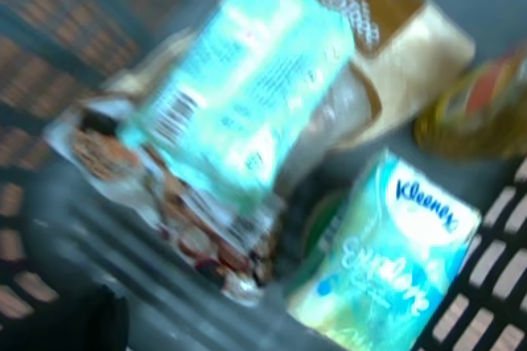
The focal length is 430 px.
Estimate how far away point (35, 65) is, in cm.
19.3
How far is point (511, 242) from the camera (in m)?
0.234
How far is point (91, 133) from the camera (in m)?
0.242
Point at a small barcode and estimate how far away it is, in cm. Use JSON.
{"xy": [173, 122], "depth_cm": 21.1}
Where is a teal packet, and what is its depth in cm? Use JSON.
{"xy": [221, 119], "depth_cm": 21.5}
